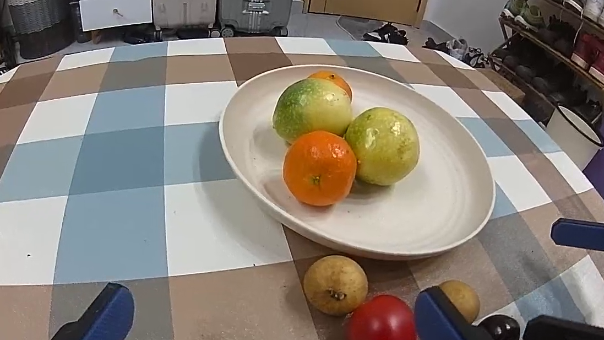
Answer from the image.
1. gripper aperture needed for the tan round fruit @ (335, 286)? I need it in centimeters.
Something like 3.3 centimeters.
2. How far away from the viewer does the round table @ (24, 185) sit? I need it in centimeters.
The camera is 21.5 centimeters from the round table @ (24, 185).
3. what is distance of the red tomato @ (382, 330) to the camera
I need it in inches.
Estimated at 5.8 inches.
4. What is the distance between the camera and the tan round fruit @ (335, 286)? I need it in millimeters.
Its depth is about 164 millimeters.
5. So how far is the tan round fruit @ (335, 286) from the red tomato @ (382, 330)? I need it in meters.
Somewhere around 0.033 meters.
